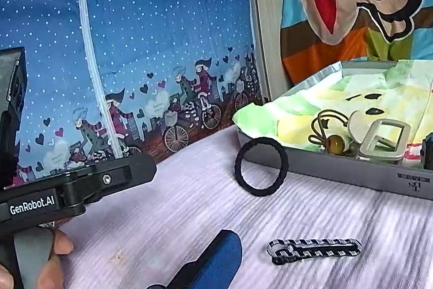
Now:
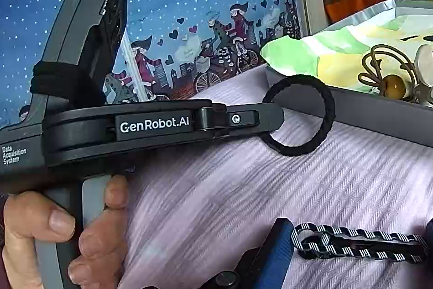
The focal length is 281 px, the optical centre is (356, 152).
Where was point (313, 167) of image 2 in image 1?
[278, 206]
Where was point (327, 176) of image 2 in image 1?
[289, 212]
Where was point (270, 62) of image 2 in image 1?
[240, 127]
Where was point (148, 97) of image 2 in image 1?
[122, 148]
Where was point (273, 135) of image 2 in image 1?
[247, 185]
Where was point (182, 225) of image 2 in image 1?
[186, 251]
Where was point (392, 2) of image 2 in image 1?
[339, 65]
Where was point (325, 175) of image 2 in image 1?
[287, 211]
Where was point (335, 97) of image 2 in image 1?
[288, 154]
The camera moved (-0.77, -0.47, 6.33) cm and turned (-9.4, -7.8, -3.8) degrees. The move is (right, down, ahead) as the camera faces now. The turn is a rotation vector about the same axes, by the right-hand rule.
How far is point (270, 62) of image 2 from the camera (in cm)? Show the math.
Same point in image 1: (240, 127)
Lens distortion: too large to triangulate
Depth by eye ~ 20.8 cm
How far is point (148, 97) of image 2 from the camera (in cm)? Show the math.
Same point in image 1: (122, 148)
Lens distortion: too large to triangulate
Depth by eye ~ 62.0 cm
